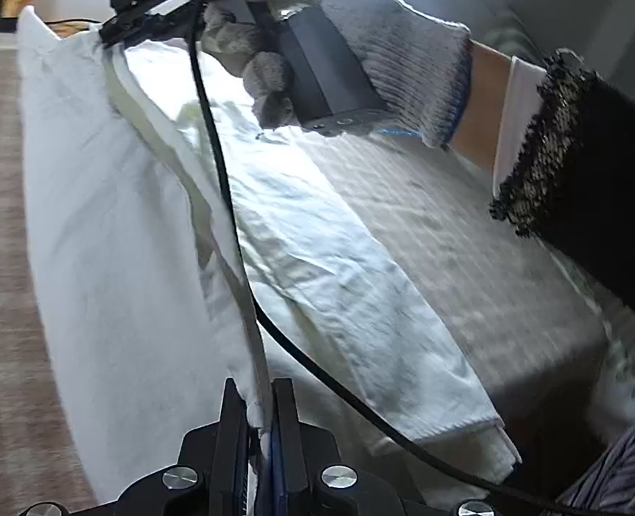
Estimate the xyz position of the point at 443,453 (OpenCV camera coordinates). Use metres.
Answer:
(0.074, 0.108, 0.222)

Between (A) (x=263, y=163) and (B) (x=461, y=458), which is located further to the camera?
(A) (x=263, y=163)

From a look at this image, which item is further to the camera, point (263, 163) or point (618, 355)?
point (618, 355)

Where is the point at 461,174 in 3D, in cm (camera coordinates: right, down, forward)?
(27.9, -16.0, 80.3)

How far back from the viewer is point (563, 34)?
89.6cm

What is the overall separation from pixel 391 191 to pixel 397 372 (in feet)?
0.947

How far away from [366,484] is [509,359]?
0.321 metres

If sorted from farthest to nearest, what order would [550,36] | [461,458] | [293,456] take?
1. [550,36]
2. [461,458]
3. [293,456]

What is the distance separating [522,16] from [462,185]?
1.602 ft

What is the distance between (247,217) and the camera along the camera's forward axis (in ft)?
0.982

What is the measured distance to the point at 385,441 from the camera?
0.205 metres

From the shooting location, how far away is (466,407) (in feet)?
0.786

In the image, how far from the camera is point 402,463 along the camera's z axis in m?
0.206

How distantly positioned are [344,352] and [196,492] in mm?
181

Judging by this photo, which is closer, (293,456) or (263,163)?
(293,456)

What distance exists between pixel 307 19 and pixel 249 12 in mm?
28

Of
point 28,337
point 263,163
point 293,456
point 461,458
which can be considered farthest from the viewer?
point 263,163

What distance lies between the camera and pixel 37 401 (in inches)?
5.58

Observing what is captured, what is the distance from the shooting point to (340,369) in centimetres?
23.4

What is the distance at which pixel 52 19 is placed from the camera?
0.449 meters

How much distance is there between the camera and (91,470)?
0.420 ft

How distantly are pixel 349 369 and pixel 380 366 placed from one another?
0.070 feet

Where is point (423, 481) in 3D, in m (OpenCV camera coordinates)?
(0.060, 0.117, 0.206)
